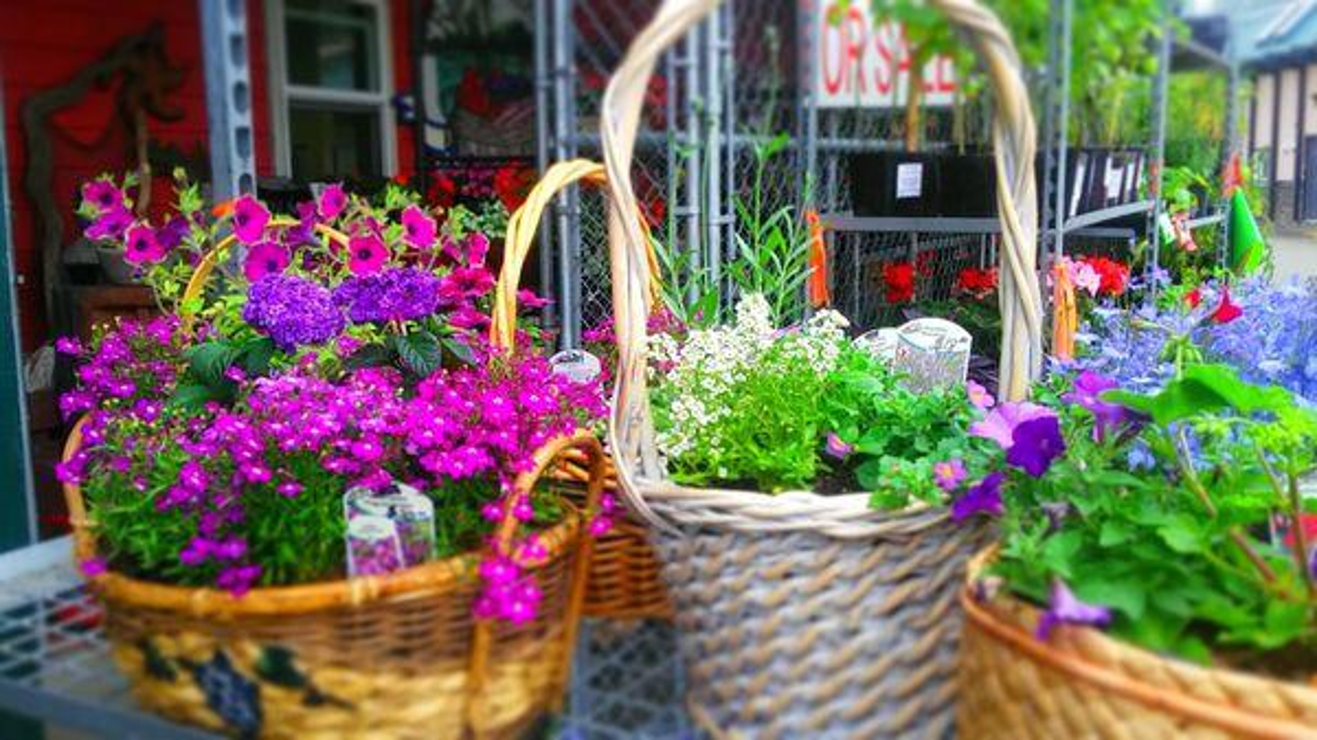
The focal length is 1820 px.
Prompt: Next: the woven wicker basket seen at <628, 539> or the woven basket rim seen at <295, 591>, which is closer to the camera? Use a full sentence.
Response: Between the woven wicker basket seen at <628, 539> and the woven basket rim seen at <295, 591>, the one closer to the camera is the woven basket rim.

Prompt: Which is the far one, the white flower cluster seen at <732, 365> or the green plant stem seen at <1212, 506>? Use a full sentence.
Response: Looking at the white flower cluster seen at <732, 365> and the green plant stem seen at <1212, 506>, the one further back is the white flower cluster.

Prompt: Is the camera more than 3 feet away from the flower arrangement seen at <310, 394>? Answer yes or no.
Response: Yes

Prompt: Is the separation between the surface at <286, 444> and the camera under 7.6 feet? Answer yes or no.
Response: Yes

Prompt: how far apart the woven wicker basket seen at <628, 539> and the flower arrangement seen at <310, 394>
I need it in feet. Round it. Use a full sentence.
Response: Between the woven wicker basket seen at <628, 539> and the flower arrangement seen at <310, 394>, the distance is 1 foot.

Prompt: What distance is there between the woven basket rim seen at <295, 591> and the green plant stem seen at <1212, 506> (feet)? Round it. Use a full sentence.
Response: The vector from the woven basket rim seen at <295, 591> to the green plant stem seen at <1212, 506> has a length of 2 feet.

Prompt: How far off is the surface at <714, 624> from whoever took this picture (feet)? Round it. Use a full sentence.
Response: The distance between the camera and the surface at <714, 624> comes out to 4 feet.

Prompt: Distance of the surface at <1015, 196> from camera < 10 feet? Answer yes or no.
Response: Yes

